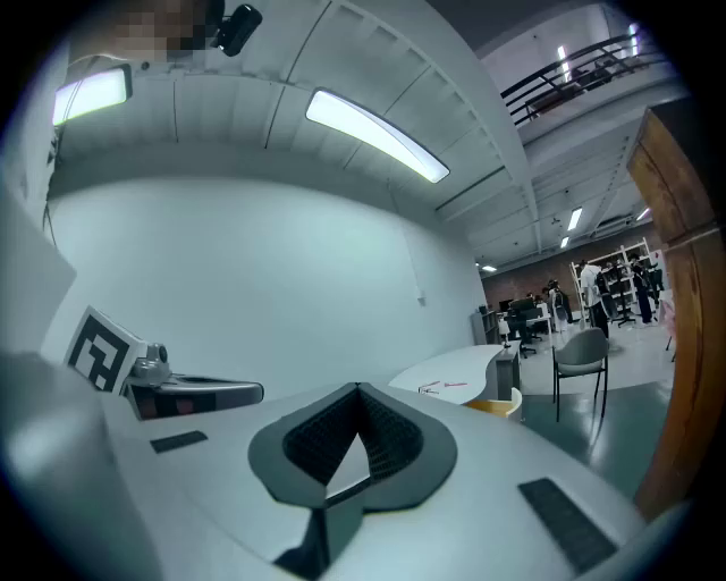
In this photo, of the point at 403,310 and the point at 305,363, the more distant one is the point at 403,310.
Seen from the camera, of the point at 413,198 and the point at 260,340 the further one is the point at 413,198.
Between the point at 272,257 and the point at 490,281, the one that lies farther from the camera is the point at 490,281.
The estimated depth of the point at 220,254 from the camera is 71.8 centimeters.
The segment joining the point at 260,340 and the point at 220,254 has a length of 48.0 centimeters.
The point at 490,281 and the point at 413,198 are 528.4 centimeters apart.
